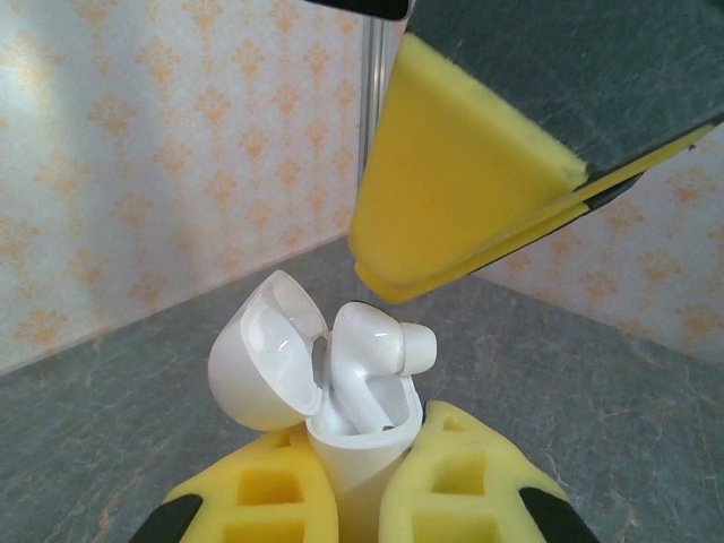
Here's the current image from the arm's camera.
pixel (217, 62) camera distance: 63 centimeters
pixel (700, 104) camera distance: 6 centimeters
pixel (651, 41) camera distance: 6 centimeters
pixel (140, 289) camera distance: 66 centimeters
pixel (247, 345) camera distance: 7 centimeters
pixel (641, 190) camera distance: 64 centimeters
